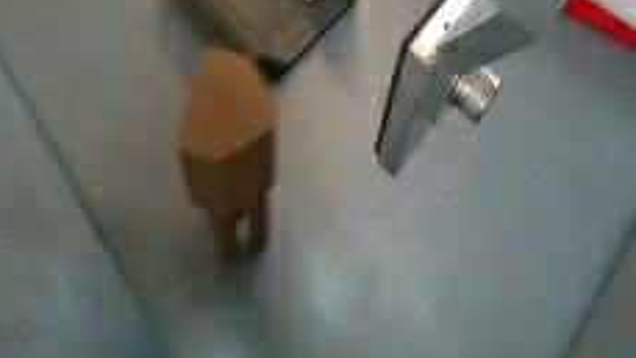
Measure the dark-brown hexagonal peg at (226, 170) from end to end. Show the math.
True size ≈ 10.0 cm
Endpoints: (226, 51), (226, 259)
Size in the image = 259 - 51 = 208 px
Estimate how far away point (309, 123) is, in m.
0.291
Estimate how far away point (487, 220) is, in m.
0.261
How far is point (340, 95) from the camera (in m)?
0.301
